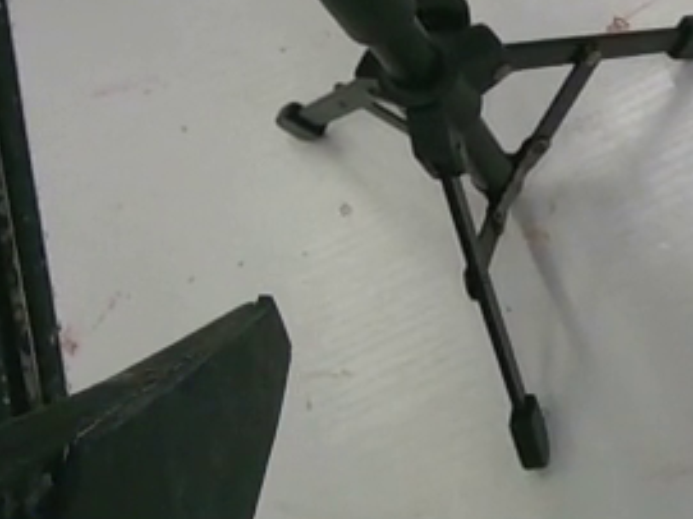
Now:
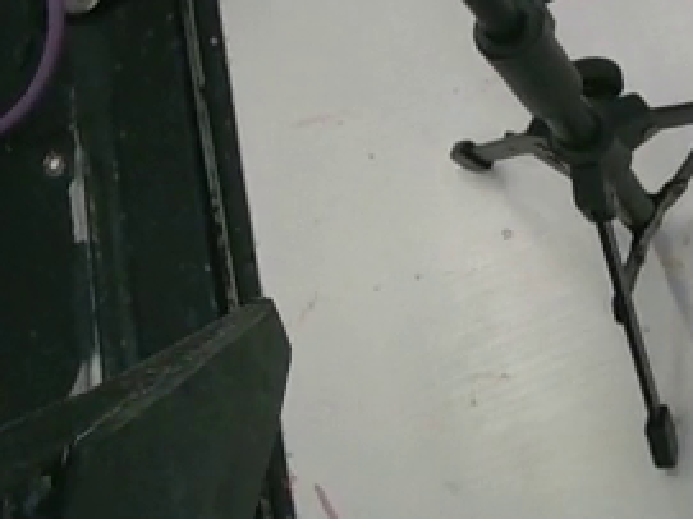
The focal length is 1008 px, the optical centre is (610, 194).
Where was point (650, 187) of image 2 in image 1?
[508, 146]
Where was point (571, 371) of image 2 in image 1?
[423, 364]
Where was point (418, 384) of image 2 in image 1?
hidden
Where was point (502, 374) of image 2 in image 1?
[342, 372]
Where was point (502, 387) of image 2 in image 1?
[342, 386]
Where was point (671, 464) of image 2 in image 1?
[541, 464]
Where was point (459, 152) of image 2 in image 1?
[285, 117]
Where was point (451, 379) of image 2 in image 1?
hidden
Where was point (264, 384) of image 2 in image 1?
on the gripper
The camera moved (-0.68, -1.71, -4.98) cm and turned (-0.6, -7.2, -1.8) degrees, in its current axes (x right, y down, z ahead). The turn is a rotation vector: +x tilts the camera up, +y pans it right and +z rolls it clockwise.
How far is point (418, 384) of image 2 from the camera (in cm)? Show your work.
Match in image 1: hidden, so can't triangulate
Depth by eye ~ 41.2 cm
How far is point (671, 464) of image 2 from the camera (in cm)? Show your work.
Match in image 1: (541, 464)
Lens distortion: small
Corrected for the turn = (541, 464) rotated by (0.6, 7.2, 1.8) degrees = (660, 452)
Parallax in y = 452 - 464 = -12 px
Pixels from centre = 452 - 194 = 258 px
Depth = (focal length * move down - pixels from centre * move ahead) / parallax = (1008 * (-1.71) - 258 * (-4.98)) / (-12) = (-1723.68 - (-1284.84)) / (-12) = -438.84 / (-12) = 36.6 cm
